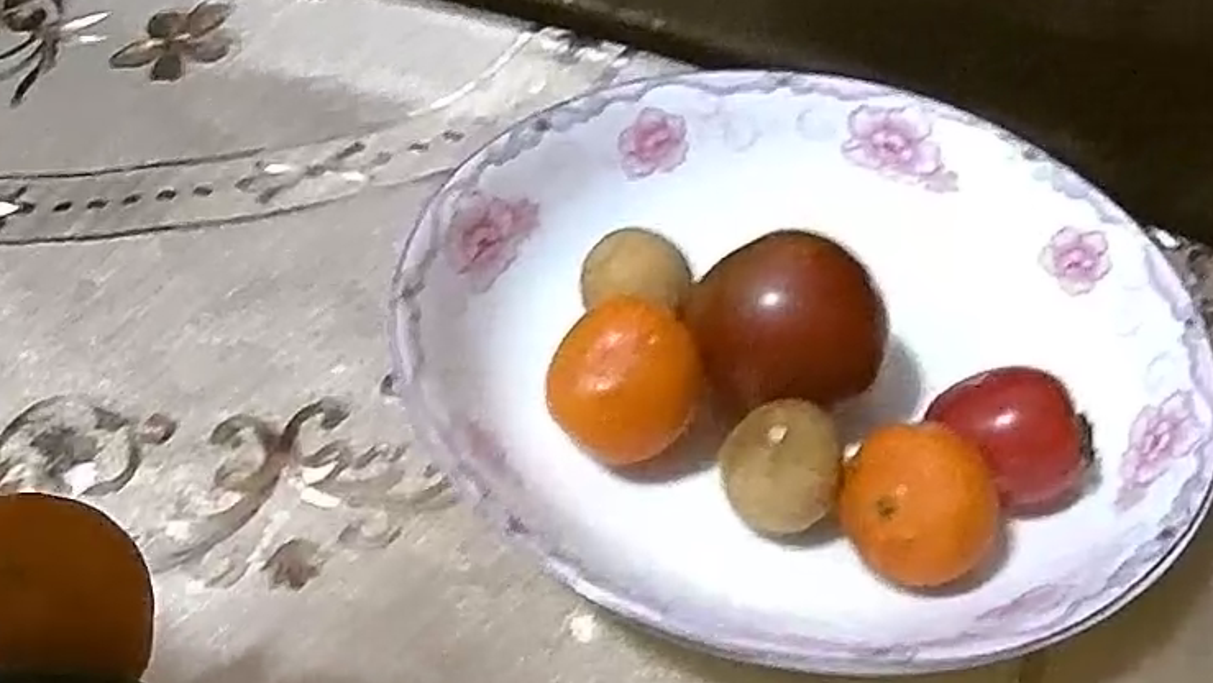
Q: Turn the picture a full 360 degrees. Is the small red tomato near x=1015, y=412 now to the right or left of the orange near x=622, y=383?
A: right
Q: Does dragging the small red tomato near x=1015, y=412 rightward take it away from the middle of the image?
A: yes
